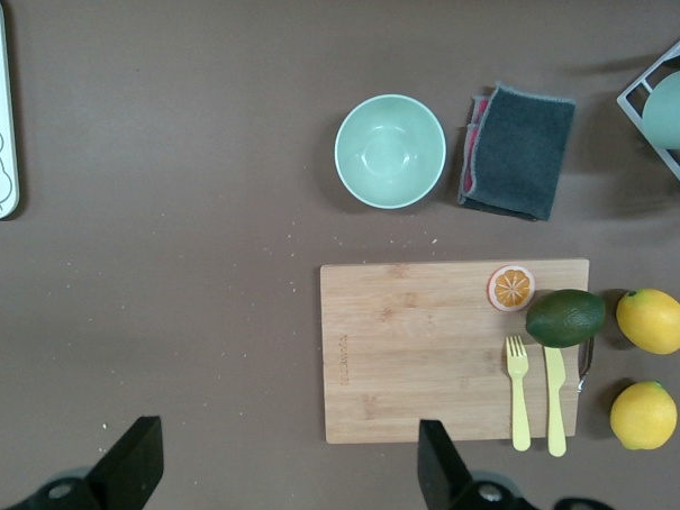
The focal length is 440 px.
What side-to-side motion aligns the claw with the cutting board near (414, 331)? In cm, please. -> right 13
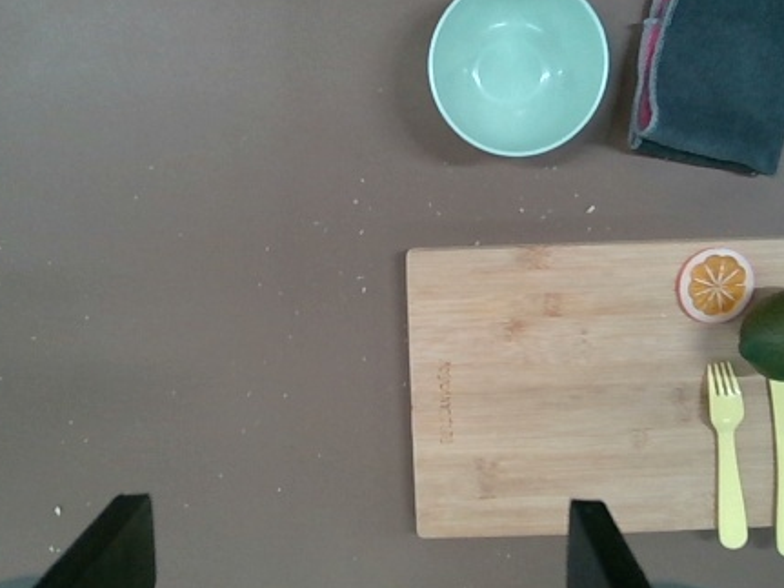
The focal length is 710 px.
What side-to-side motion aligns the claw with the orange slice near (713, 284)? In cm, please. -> right 24
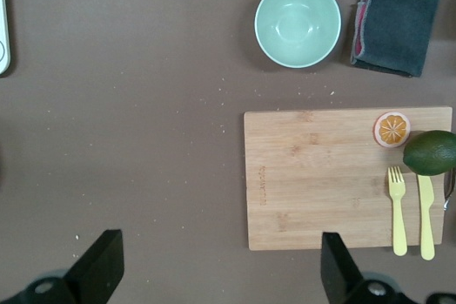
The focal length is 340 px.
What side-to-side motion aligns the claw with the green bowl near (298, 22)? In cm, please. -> right 9
